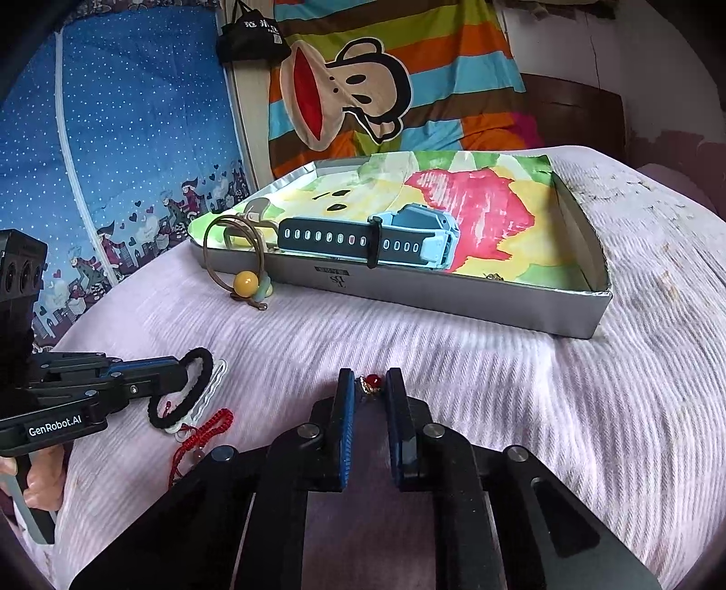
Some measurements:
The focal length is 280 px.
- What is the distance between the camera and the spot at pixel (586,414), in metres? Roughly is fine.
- 0.08 metres.
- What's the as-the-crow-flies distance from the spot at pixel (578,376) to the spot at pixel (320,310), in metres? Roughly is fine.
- 0.15 metres.
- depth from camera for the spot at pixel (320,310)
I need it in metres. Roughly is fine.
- 0.17 metres.
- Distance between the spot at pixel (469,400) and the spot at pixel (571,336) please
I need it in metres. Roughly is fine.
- 0.08 metres.
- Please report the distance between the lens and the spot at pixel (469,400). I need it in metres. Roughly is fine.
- 0.10 metres.
